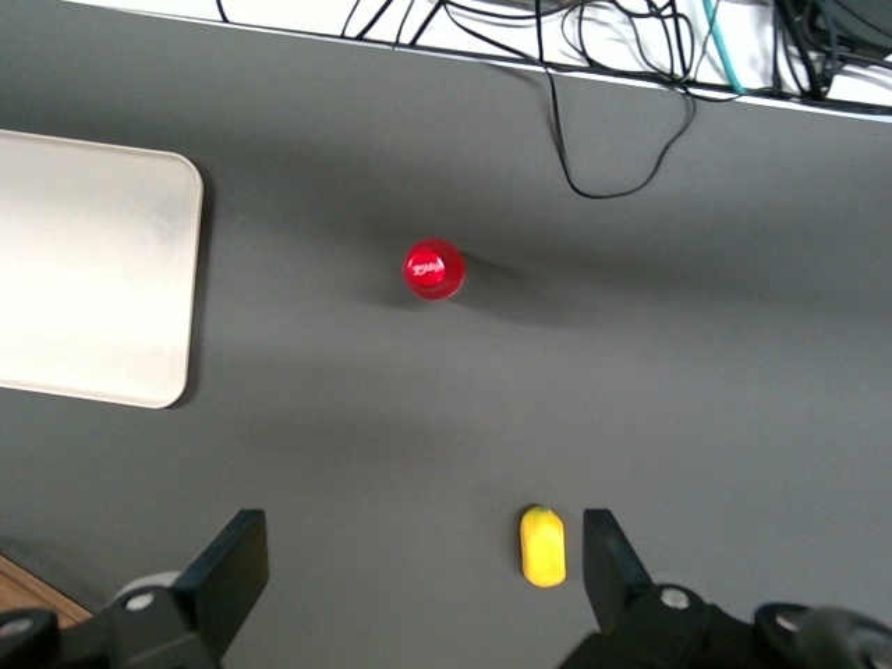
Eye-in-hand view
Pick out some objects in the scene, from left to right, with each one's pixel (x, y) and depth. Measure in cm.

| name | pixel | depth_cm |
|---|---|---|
| white tray | [99, 243] | 56.1 |
| yellow plastic block | [541, 531] | 53.8 |

